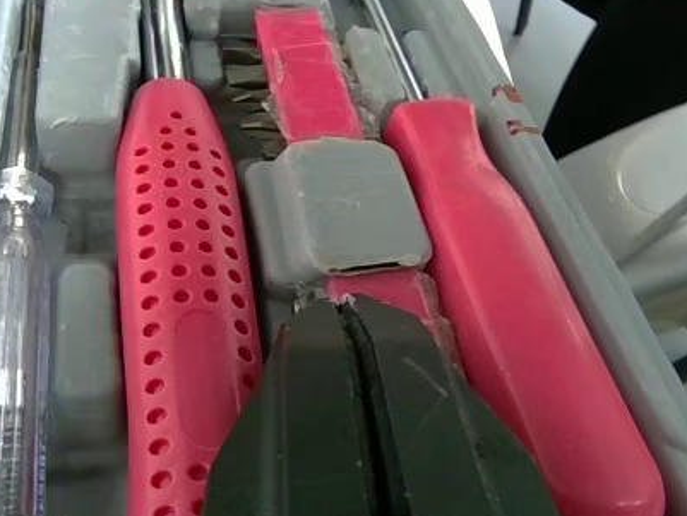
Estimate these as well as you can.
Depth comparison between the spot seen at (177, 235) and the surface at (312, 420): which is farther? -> The spot seen at (177, 235) is more distant.
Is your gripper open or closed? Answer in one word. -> Closed
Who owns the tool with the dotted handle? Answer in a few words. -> Can't tell from the photo
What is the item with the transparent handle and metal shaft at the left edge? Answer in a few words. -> A clear-handled screwdriver
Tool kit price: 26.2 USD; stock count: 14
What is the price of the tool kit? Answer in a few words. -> 26.2 USD
